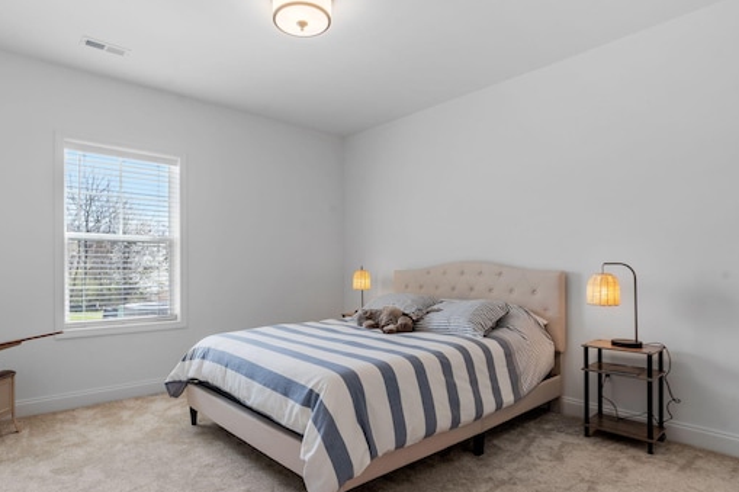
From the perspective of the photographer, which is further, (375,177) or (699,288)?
(375,177)

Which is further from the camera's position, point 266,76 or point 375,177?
point 375,177

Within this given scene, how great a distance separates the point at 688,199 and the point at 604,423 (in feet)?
5.00

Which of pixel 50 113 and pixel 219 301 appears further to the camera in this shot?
pixel 219 301

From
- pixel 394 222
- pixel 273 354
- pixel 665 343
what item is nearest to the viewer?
pixel 273 354

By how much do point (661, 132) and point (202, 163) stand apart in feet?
12.0

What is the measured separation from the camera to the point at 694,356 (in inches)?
114

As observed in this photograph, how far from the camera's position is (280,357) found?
94.7 inches

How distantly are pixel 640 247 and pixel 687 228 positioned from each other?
28 cm

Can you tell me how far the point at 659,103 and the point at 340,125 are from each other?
2949 mm

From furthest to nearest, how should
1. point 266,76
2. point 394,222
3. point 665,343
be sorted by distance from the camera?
1. point 394,222
2. point 266,76
3. point 665,343

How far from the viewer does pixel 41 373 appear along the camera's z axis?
3.18 metres

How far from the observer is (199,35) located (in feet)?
9.93

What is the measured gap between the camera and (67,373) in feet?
10.8

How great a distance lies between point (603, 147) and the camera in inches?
132

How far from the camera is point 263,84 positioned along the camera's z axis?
3.86m

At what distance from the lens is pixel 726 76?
2.86 meters

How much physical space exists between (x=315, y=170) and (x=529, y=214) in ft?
7.98

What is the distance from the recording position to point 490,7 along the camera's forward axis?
9.27 feet

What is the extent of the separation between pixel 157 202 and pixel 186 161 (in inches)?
18.1

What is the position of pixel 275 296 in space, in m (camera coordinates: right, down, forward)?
(-1.02, 0.55, 4.67)

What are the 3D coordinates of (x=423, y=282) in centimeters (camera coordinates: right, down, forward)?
(50, 35, 432)

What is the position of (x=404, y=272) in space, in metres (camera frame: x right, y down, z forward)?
(0.34, 0.27, 4.51)
